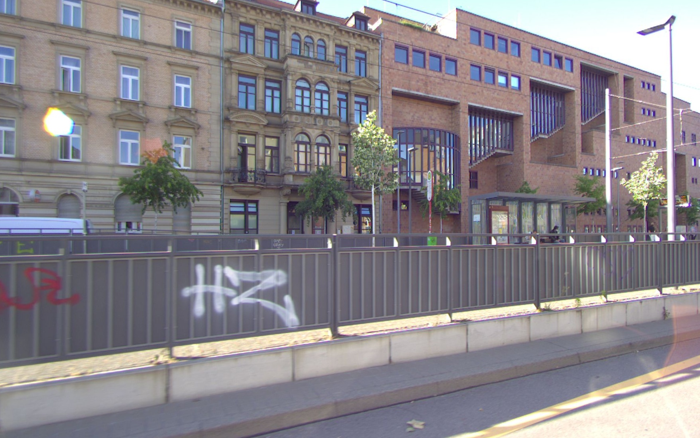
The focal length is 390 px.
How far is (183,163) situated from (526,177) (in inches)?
1272

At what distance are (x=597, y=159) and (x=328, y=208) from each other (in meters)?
36.7

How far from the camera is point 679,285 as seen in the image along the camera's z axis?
644 centimetres

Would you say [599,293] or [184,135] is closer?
[599,293]

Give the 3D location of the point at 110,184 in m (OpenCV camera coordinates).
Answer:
(-14.28, -1.95, 23.73)

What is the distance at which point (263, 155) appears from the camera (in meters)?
28.1

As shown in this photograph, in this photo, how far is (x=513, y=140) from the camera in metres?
40.6

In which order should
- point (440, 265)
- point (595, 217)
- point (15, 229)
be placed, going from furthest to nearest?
point (595, 217) → point (15, 229) → point (440, 265)

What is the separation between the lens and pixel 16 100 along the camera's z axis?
71.6 feet

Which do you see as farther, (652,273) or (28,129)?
(28,129)

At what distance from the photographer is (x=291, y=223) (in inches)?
1249

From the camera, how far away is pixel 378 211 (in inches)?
1249

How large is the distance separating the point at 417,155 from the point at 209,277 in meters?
36.6

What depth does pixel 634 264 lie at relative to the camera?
596 centimetres

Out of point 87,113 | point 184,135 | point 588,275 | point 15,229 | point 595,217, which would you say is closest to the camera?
point 588,275

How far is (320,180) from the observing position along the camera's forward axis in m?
25.7

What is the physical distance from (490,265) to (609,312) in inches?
87.4

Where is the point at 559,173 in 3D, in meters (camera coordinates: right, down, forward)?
(22.86, -4.80, 42.24)

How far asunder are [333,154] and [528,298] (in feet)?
81.6

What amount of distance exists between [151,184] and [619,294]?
21648mm

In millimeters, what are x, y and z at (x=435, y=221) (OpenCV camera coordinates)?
(7844, 245, 35797)

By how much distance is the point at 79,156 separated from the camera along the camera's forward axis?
23279 mm

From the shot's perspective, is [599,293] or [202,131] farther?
[202,131]
